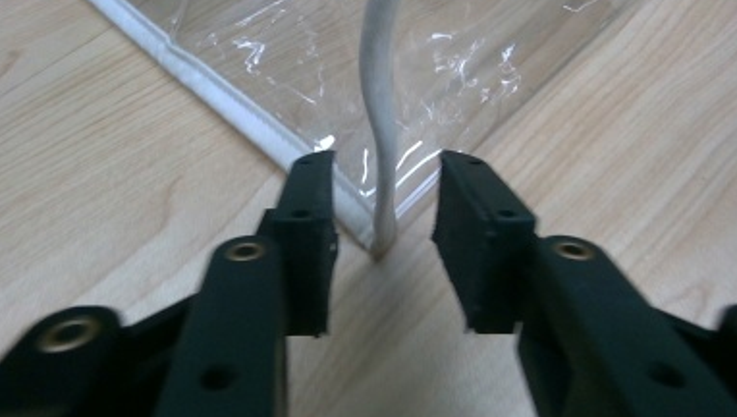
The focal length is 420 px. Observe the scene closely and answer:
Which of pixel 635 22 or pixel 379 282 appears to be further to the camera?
pixel 635 22

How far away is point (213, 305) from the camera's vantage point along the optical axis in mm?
61

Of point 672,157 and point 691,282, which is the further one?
point 672,157

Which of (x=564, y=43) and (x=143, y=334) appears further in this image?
(x=564, y=43)

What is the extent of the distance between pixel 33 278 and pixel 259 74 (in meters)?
0.100

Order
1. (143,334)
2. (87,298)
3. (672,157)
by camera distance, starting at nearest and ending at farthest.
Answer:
(143,334) → (87,298) → (672,157)

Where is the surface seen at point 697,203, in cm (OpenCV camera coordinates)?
(10.9, -0.2, 13.9)

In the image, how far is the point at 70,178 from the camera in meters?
0.137

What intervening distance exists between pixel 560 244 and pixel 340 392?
2.65 inches

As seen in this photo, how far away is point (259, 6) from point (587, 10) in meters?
0.145

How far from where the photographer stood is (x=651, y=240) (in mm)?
132

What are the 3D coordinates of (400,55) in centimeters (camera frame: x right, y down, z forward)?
(1.3, -6.2, 16.8)

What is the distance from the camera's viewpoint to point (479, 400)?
110 mm

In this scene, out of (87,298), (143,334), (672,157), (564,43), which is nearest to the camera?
(143,334)

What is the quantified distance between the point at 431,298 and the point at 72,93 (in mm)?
150

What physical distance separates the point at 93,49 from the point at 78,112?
0.034 m

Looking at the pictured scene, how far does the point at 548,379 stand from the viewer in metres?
0.072

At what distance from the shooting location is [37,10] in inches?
6.93

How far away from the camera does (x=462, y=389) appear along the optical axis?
111 mm

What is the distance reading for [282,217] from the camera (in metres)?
0.078

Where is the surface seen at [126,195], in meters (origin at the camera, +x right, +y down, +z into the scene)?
(-0.079, -0.004, 0.134)

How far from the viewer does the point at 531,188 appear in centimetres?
14.0
